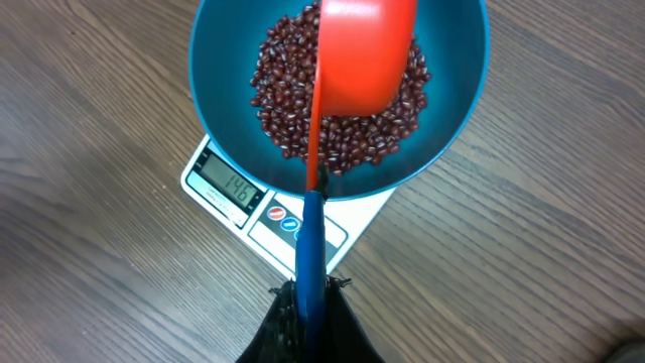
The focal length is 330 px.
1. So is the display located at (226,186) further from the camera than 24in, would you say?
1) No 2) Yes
1
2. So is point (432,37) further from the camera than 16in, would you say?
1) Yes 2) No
2
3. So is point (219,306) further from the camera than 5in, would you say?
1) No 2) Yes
2
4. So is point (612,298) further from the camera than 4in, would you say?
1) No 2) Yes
2
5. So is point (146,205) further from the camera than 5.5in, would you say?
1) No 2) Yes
2
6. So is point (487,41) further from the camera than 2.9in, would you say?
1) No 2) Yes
2
